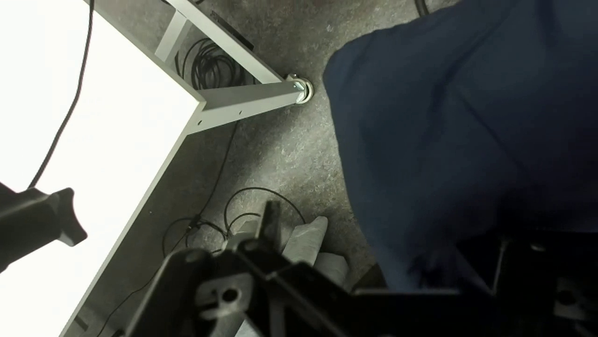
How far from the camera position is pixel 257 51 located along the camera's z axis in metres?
1.260

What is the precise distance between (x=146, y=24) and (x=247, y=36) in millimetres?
429

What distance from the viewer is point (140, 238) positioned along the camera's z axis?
1.682 metres

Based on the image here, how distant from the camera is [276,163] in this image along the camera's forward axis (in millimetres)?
1367

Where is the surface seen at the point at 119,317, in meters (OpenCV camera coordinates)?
(-0.985, 0.805, 1.869)

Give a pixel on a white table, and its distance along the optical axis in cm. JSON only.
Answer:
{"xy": [93, 140], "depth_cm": 49.7}

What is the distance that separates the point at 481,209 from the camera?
5.25 inches

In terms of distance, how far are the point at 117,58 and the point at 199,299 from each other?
45.4 cm

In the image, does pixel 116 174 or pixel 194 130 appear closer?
pixel 116 174

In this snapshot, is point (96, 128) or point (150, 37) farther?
point (150, 37)

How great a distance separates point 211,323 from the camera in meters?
0.110

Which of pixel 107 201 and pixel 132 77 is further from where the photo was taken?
pixel 107 201

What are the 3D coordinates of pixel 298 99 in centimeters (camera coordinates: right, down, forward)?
(-0.5, -23.6, 116.0)

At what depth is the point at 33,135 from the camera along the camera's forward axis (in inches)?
19.81

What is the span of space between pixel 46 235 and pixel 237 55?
0.953 metres

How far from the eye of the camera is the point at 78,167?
0.516 m

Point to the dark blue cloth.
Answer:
(458, 117)

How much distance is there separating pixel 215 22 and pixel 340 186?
2.352 feet

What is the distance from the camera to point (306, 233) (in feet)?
3.870
